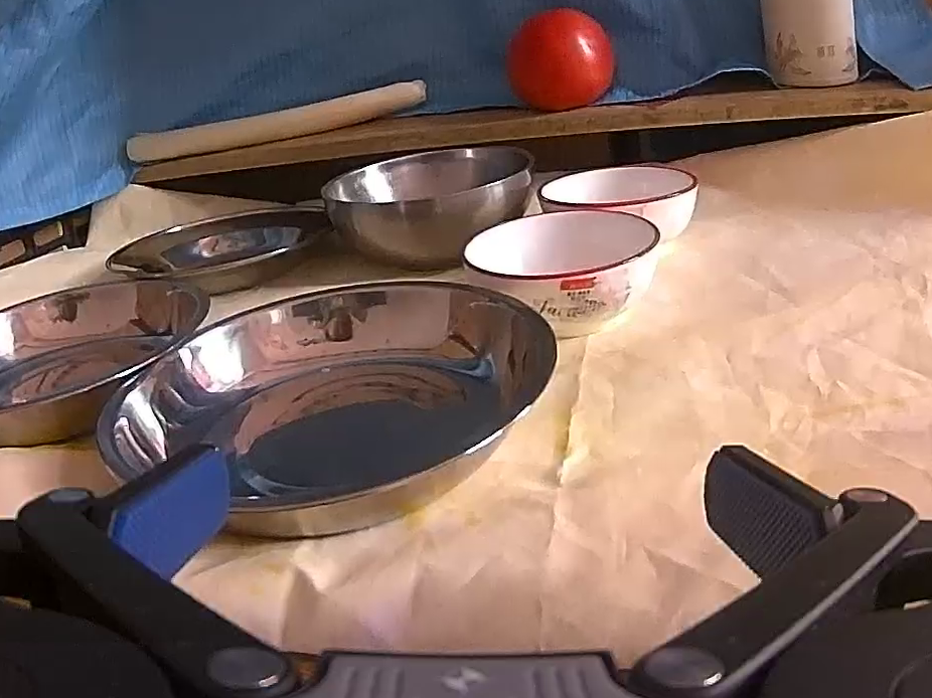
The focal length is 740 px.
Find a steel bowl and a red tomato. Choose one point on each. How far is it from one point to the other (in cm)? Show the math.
Steel bowl: at (347, 405), depth ≈ 26.9 cm
Red tomato: at (560, 55), depth ≈ 45.8 cm
Difference across the image ≈ 21.3 cm
Depth difference = 45.8 - 26.9 = 18.9 cm
Total distance = √(difference across the image² + depth difference²) = √(21.3² + 18.9²) = 28.5 cm
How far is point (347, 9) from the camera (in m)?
0.541
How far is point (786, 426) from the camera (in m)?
0.226
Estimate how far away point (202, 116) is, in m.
0.563
